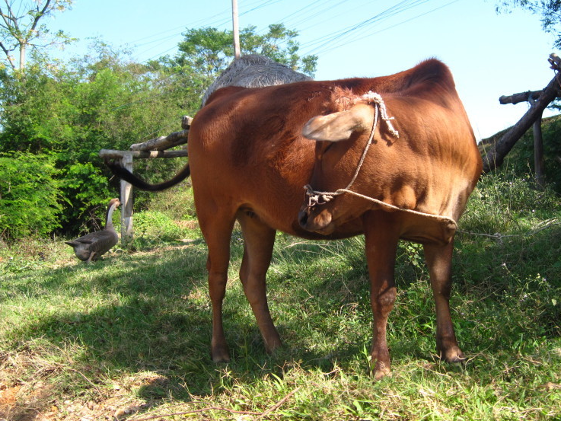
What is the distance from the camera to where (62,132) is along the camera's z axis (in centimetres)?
1699

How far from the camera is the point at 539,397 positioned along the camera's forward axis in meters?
2.97

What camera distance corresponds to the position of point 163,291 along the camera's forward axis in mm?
6640

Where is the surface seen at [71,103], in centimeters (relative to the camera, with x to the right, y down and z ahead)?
(-620, -320, 1824)

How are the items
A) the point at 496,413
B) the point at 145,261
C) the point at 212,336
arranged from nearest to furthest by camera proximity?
the point at 496,413
the point at 212,336
the point at 145,261

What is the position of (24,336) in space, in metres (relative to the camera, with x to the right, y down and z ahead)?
(-2.25, 1.11, 5.53)

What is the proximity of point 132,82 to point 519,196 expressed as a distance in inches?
617

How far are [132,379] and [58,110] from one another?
48.6 ft

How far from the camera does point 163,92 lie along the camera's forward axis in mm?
21510

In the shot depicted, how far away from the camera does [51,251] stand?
1261cm

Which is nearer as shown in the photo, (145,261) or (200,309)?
(200,309)

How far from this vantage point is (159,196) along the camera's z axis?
19863mm

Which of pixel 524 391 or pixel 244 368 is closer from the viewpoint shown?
pixel 524 391

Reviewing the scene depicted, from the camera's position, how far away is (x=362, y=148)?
3.38 metres

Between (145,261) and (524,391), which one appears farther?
(145,261)

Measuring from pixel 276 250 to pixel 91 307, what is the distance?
2432 mm

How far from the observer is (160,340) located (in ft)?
16.9

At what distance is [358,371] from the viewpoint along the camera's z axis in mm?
3721

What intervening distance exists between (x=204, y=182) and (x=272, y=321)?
1.28 meters

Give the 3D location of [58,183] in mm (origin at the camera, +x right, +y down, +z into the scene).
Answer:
(-5582, -684, 15626)

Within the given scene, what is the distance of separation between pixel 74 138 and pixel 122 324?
1266 cm

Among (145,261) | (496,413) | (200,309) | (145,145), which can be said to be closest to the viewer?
(496,413)

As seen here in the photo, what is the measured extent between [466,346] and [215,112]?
8.33ft
